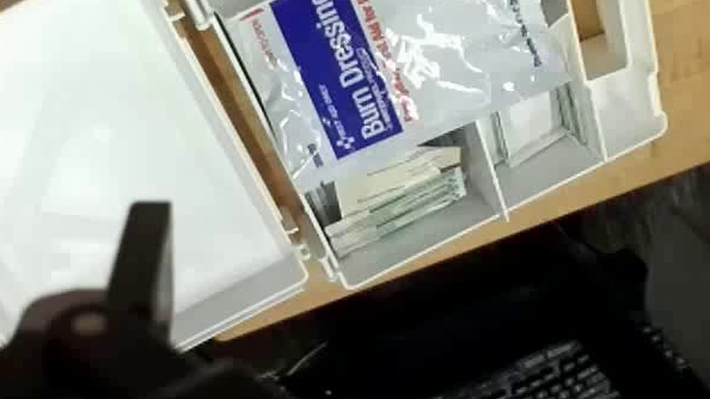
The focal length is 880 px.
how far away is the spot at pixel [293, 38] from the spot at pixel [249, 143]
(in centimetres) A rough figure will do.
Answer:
The distance is about 9 cm.
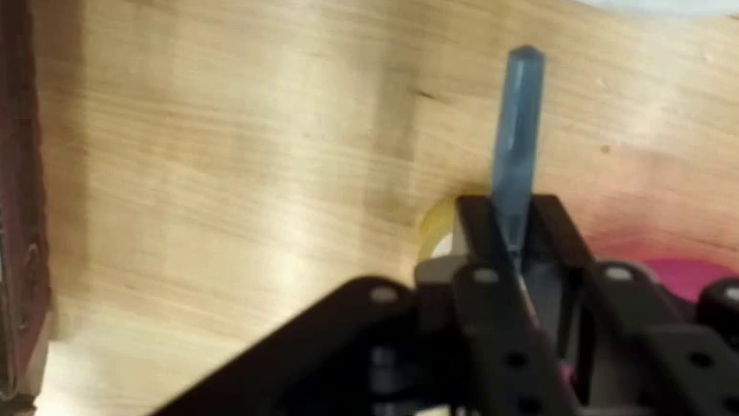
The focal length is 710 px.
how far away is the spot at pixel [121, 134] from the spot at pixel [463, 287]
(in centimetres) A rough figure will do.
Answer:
The distance is about 16 cm.
